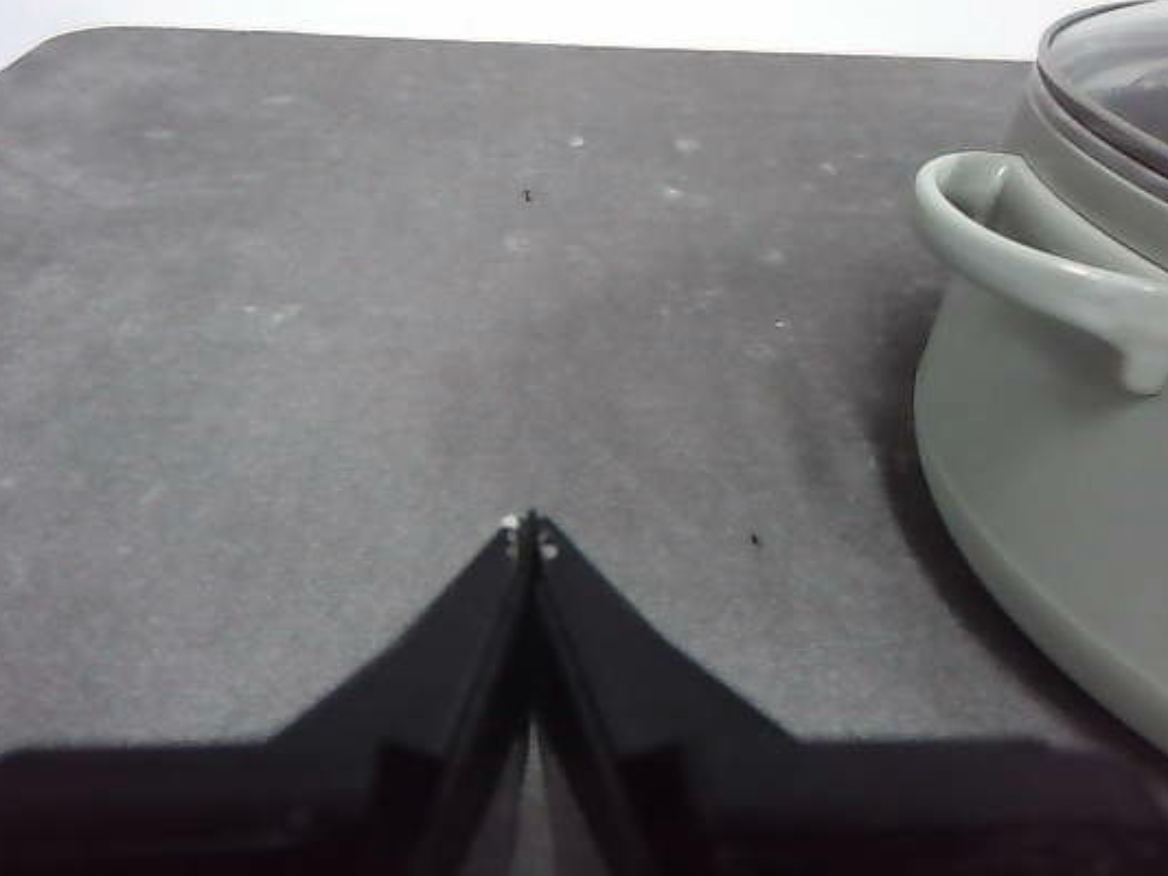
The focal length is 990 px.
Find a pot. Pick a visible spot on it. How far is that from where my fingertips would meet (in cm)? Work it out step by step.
Where the fingertips would meet: at (528, 552), depth ≈ 13.3 cm
Pot: at (1094, 395), depth ≈ 21.8 cm
Forward = object depth - fingertip depth = 21.8 - 13.3 = 8.5 cm
Right of the fingertips ≈ 12.3 cm
Down from the fingertips ≈ -1.7 cm
Total distance = √(forward² + right² + down²) = √(8.5² + 12.3² + (-1.7)²) = 15.0 cm
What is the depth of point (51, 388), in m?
0.357
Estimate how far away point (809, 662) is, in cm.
26.7
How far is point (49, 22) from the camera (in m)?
0.720
